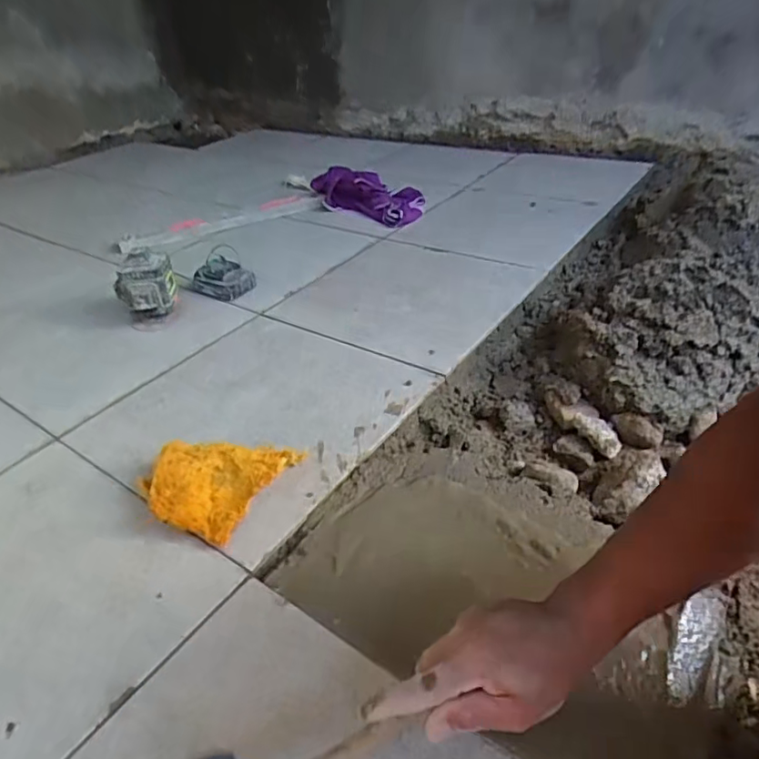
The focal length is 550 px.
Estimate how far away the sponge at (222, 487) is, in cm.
64.6
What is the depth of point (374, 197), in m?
1.336
